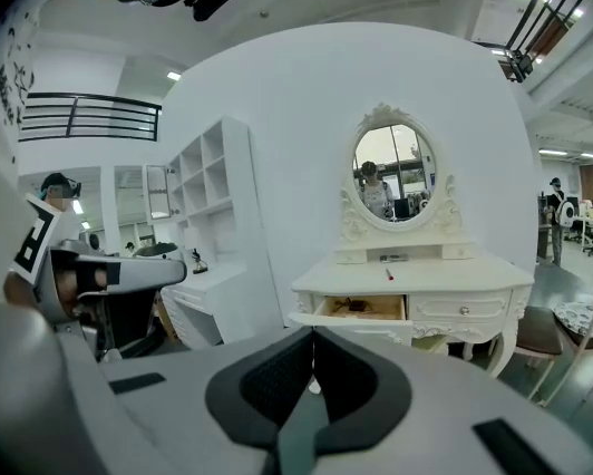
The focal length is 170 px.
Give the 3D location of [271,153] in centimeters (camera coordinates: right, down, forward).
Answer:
(-19.4, -63.1, 119.4)

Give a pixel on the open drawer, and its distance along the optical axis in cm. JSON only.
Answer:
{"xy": [362, 308], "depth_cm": 66.4}

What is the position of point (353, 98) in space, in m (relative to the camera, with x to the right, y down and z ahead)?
(0.332, -0.852, 0.827)

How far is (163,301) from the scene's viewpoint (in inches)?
55.05

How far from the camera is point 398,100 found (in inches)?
27.67

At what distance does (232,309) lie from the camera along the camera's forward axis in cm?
103.5

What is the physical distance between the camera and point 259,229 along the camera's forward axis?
1318 mm

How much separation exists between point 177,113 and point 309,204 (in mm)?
2472

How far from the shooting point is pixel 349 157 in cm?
88.6

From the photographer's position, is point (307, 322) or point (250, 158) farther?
point (250, 158)

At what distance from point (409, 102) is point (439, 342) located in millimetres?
1250

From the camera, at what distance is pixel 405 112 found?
0.684 m

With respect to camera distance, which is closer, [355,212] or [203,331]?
[355,212]

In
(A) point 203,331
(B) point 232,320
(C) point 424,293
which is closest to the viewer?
(C) point 424,293

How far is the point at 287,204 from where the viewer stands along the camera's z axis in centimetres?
120.4

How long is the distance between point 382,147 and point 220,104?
161.5 centimetres

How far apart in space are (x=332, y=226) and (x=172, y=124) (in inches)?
109.69

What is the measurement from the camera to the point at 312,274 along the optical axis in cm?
83.2
